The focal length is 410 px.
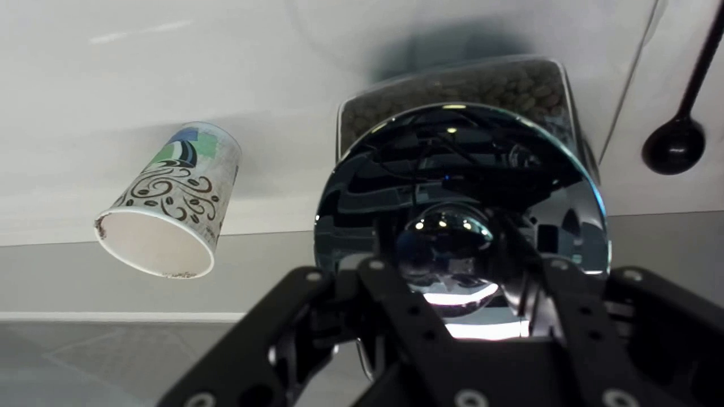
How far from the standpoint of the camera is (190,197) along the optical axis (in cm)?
30.3

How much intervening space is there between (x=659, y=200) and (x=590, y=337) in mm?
352

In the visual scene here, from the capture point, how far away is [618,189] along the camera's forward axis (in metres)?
0.36

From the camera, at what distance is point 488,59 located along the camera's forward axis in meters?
0.28

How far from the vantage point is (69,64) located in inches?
13.03

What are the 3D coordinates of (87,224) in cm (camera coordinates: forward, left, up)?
(50.4, 33.6, -2.3)

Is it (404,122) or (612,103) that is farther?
(612,103)

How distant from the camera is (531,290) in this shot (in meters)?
0.13

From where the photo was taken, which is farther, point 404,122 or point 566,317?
point 404,122

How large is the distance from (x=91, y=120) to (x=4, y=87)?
0.07 meters

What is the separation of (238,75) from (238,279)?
223 millimetres

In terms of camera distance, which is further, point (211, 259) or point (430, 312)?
point (211, 259)

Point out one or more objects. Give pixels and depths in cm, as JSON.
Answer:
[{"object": "silver lid", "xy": [452, 149], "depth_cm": 17.5}, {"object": "patterned paper cup", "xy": [175, 198], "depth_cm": 29.5}]

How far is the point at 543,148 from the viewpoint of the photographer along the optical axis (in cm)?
16.6

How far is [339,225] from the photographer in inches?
7.65

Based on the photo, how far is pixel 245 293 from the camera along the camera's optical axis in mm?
432

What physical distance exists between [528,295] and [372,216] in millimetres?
77

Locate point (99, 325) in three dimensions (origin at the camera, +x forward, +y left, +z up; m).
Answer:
(0.468, 0.299, -0.136)
